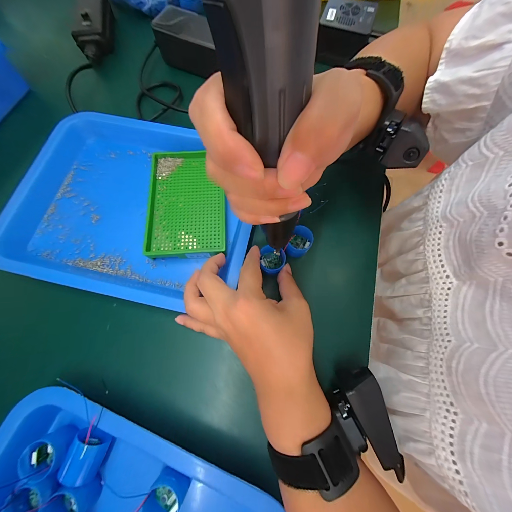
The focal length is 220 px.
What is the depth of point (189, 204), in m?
0.261
